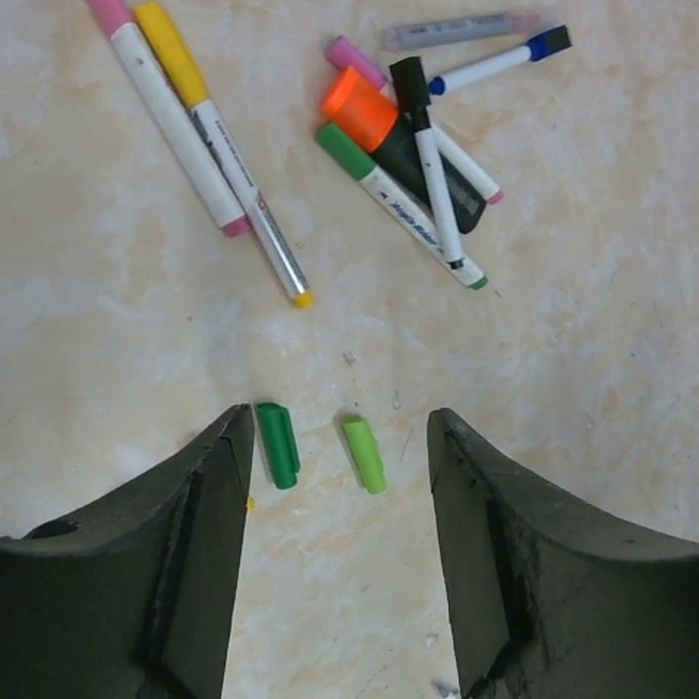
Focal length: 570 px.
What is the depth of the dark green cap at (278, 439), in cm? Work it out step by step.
Physical size ≈ 4.2 cm
Edges: (269, 402), (290, 487)
Size in the image = √((290 - 269)² + (487 - 402)²) = 88 px
Distance = focal length × physical size / size in the image = 570 × 4.2 / 88 = 27.2 cm
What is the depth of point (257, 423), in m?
0.272
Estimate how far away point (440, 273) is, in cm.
31.5
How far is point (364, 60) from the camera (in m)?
0.271
